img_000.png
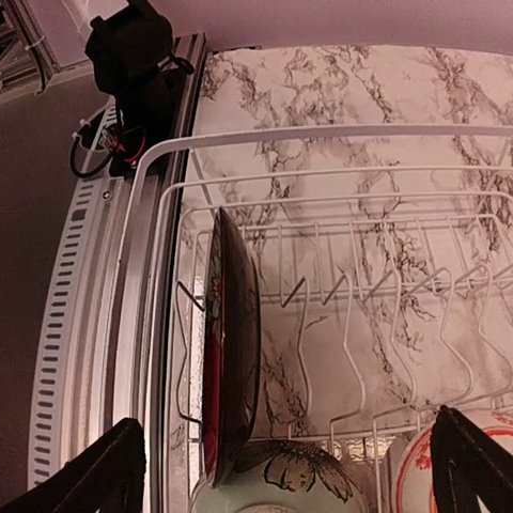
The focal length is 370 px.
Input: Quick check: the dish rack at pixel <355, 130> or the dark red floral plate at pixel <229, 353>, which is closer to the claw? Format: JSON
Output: {"estimate": "dark red floral plate"}
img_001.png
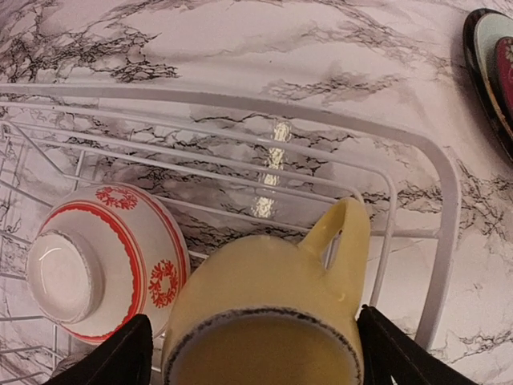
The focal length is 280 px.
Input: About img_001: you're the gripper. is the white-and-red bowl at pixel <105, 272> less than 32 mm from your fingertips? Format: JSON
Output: {"estimate": false}
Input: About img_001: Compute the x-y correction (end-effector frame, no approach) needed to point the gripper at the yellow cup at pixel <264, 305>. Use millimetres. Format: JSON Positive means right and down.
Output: {"right_mm": 2, "down_mm": -36}
